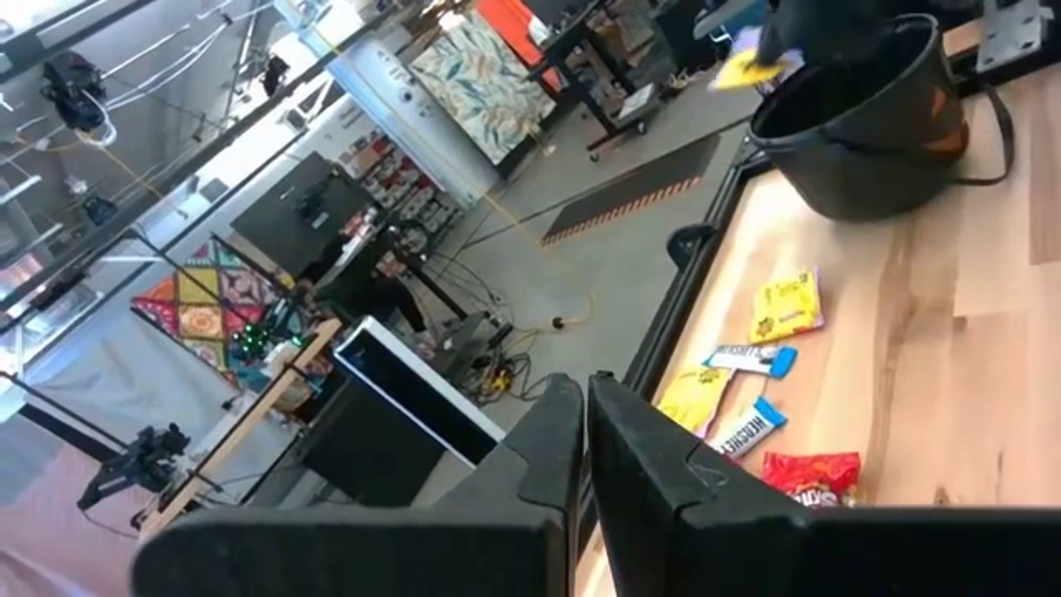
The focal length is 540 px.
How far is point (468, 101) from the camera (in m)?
5.809
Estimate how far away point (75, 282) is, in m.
3.817
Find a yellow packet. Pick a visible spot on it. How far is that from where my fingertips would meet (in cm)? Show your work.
Where the fingertips would meet: at (585, 397), depth ≈ 11.0 cm
Yellow packet: at (786, 307), depth ≈ 52.7 cm
Ahead = object depth − fingertip depth = 52.7 − 11.0 = 41.7 cm
Right of the fingertips ≈ 23.7 cm
Down from the fingertips ≈ -1.5 cm
Straight-line distance = √(ahead² + right² + down²) = √(41.7² + 23.7² + (-1.5)²) = 48.0 cm
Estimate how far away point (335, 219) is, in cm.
289.0
